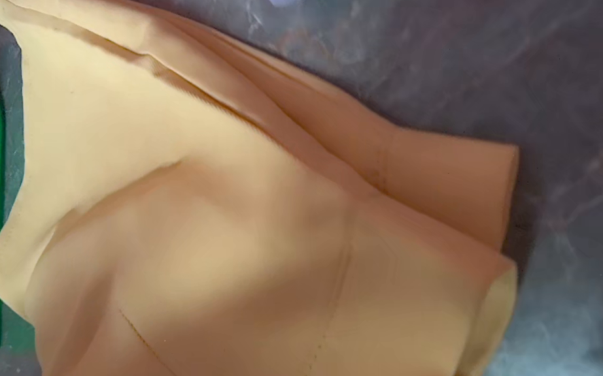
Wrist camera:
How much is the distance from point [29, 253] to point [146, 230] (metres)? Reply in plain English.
The segment joining point [29, 253] and point [146, 230] has a length of 0.187 m.
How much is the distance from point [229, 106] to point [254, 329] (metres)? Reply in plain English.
The segment joining point [229, 106] and point [254, 329] has a length of 0.076 m.
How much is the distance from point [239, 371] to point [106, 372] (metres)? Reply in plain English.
The segment joining point [239, 371] and point [106, 372] has a length of 0.091 m.
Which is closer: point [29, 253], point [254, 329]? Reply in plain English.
Checking point [29, 253] against point [254, 329], the one with less depth is point [254, 329].
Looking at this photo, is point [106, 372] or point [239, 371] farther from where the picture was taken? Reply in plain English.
From the camera's viewpoint, the farther of point [106, 372] and point [239, 371] is point [106, 372].
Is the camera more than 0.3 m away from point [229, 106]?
no
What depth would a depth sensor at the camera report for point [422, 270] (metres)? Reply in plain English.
From the viewpoint of this photo, point [422, 270] is 0.113 m away.
